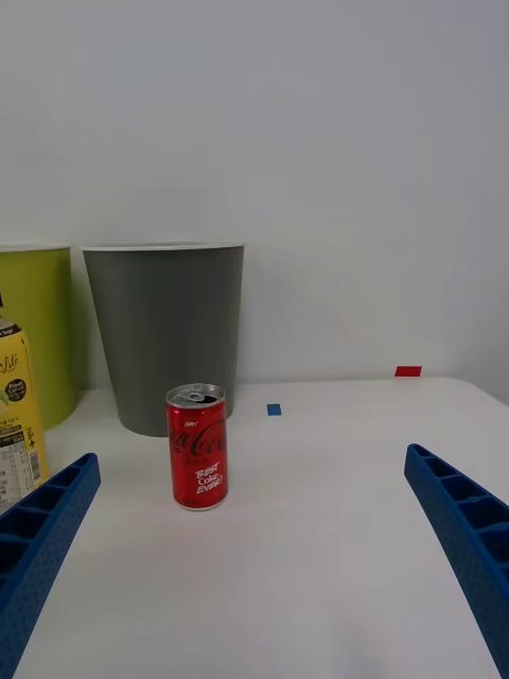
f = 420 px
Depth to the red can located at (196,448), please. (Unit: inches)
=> 14.1 in
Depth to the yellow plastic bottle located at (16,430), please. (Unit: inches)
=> 14.1 in
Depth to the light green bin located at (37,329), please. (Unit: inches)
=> 19.3 in
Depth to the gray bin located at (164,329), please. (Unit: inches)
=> 18.5 in
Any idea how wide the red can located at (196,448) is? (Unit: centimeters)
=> 5.0 cm
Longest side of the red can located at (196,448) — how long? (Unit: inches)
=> 4.5 in
